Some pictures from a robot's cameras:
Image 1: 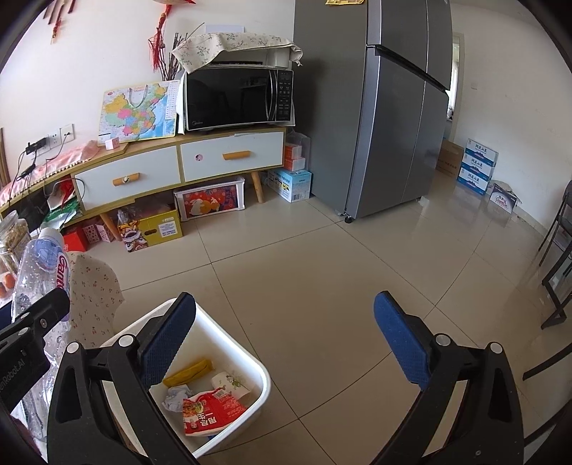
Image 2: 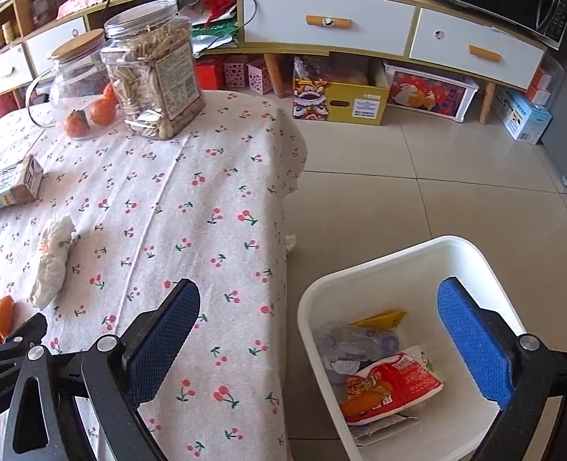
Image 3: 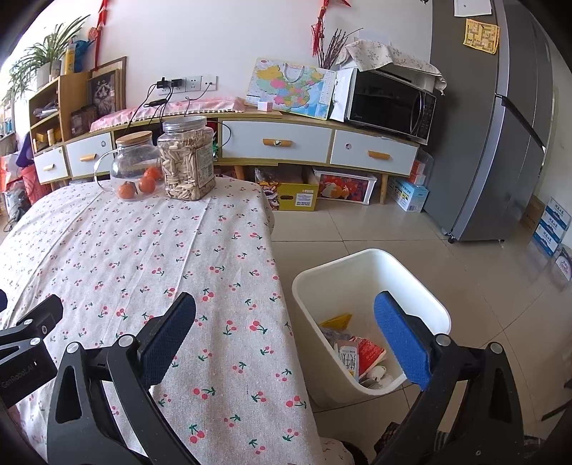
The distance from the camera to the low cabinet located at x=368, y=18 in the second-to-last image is 0.621 m.
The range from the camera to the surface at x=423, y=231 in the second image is 0.626 m.
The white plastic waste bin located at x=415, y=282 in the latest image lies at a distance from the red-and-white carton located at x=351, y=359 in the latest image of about 0.187 m.
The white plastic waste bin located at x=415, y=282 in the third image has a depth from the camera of 0.347 m.
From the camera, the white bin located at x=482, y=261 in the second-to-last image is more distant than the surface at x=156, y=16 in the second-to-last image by 0.065 m.
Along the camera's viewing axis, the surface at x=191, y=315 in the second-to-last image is 0.106 m out.
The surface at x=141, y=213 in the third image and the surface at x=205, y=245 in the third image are 0.169 m apart.
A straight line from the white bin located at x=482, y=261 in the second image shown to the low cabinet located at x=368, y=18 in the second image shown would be 0.702 m long.
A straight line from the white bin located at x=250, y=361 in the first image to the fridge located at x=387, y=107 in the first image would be 0.947 m long.
